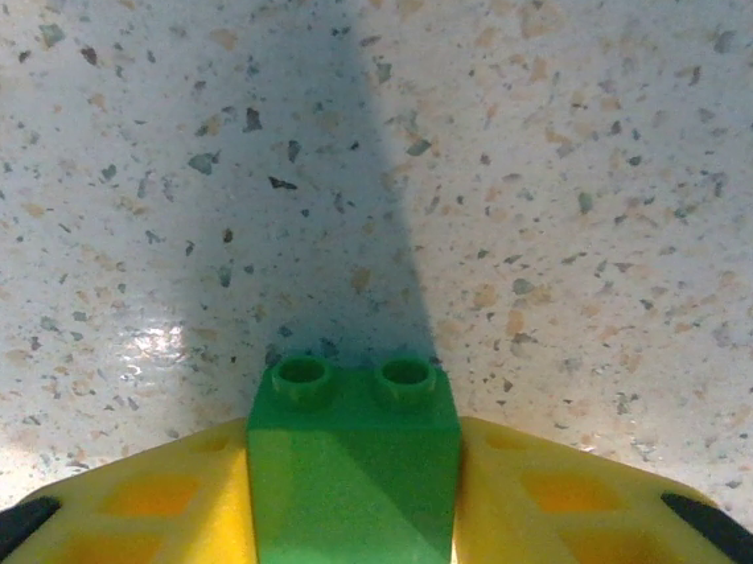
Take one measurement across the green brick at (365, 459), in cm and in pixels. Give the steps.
True size ~ 3.1 cm
Endpoints: (249, 459), (459, 459)
Size in pixels = 459 - 249 = 210 px
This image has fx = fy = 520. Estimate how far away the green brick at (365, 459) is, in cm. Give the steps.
Distance = focal length * true size / size in pixels = 520 * 3.1 / 210 = 7.7 cm
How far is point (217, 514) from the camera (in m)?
0.06
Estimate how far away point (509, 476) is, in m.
0.07
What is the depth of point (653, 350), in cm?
8.5
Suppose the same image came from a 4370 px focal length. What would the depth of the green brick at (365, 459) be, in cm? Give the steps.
Distance = focal length * true size / size in pixels = 4370 * 3.1 / 210 = 64.5 cm
